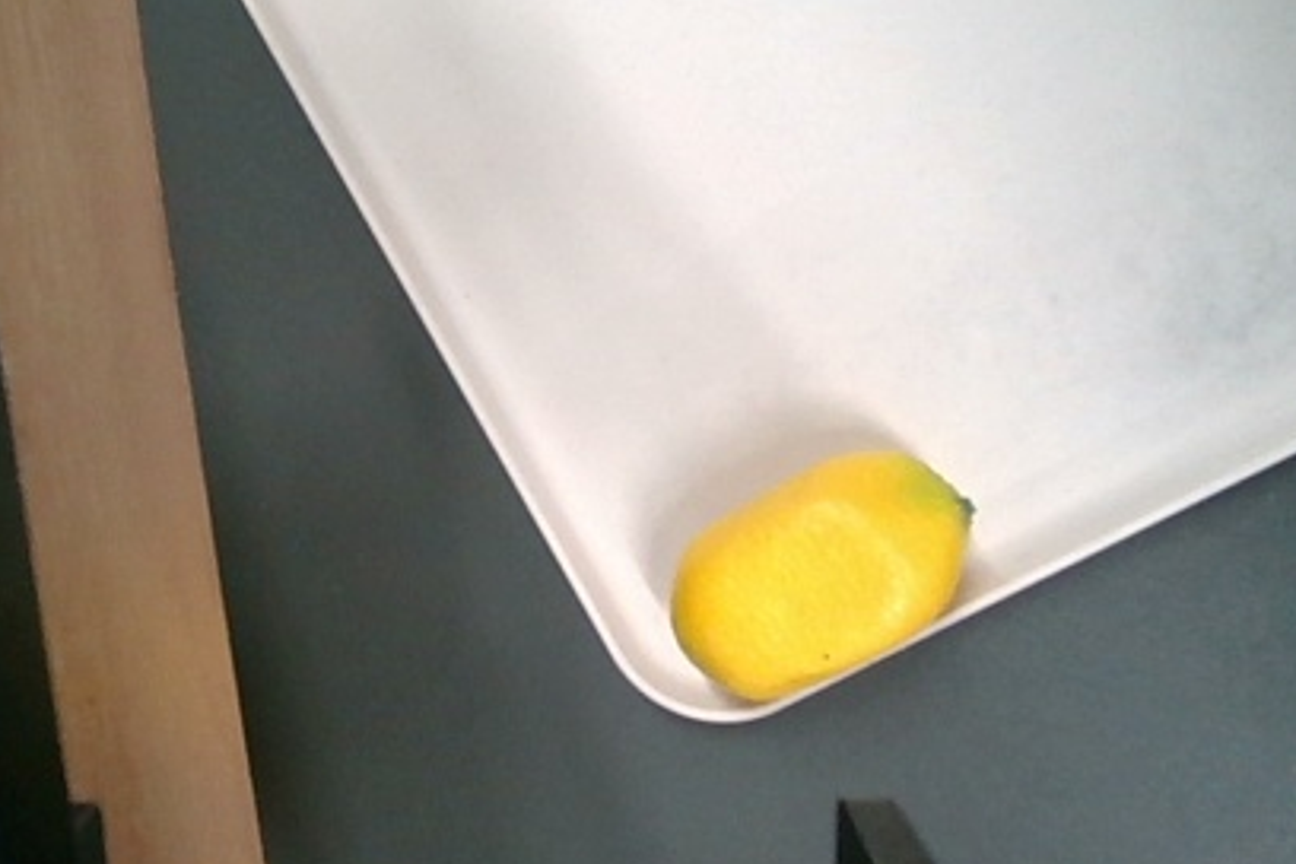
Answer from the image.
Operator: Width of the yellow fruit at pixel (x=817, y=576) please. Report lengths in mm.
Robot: 47 millimeters
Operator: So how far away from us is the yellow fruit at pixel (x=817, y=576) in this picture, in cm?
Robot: 30.6 centimeters
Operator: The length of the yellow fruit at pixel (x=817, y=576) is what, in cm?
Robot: 8.1 centimeters
